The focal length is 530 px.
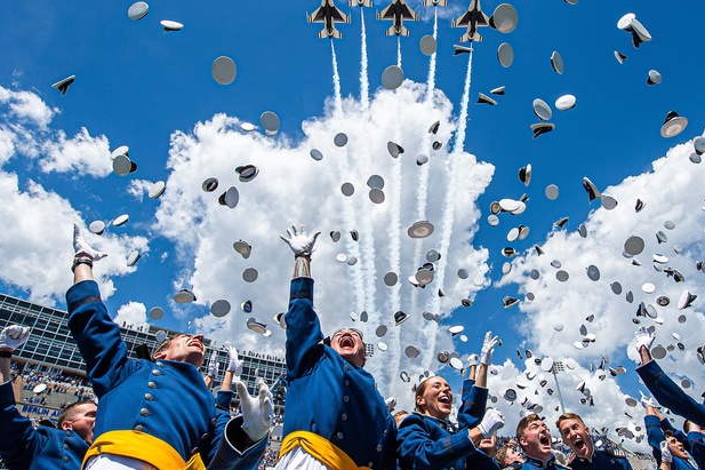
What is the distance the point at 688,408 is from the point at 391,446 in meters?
3.18

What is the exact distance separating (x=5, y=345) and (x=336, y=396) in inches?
136

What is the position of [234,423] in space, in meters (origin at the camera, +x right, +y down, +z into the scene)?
(-0.80, 1.33, 3.94)

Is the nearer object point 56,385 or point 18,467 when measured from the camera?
point 18,467

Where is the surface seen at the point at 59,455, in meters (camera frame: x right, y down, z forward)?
(-2.78, 2.13, 5.62)

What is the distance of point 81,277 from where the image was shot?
4763mm

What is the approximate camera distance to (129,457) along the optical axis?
3744 millimetres

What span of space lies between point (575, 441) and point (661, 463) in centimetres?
303

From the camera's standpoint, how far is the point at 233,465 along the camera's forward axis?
3978 millimetres

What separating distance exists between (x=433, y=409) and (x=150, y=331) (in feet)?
279

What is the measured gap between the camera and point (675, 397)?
16.9 ft

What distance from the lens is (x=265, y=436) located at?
13.4 feet

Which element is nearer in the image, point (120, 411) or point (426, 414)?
point (120, 411)

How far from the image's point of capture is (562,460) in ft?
26.9

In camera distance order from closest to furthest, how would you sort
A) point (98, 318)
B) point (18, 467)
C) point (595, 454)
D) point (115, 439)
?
1. point (115, 439)
2. point (98, 318)
3. point (18, 467)
4. point (595, 454)

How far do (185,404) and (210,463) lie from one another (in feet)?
1.78

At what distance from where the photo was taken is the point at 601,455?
8.19 m

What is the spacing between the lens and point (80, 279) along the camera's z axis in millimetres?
4735

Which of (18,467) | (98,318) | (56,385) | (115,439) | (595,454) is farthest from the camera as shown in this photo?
(56,385)

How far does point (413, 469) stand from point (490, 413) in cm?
149

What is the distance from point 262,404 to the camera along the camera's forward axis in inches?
159

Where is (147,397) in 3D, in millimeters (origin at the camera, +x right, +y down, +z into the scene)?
(-1461, 1183, 4148)

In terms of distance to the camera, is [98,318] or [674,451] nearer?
[98,318]
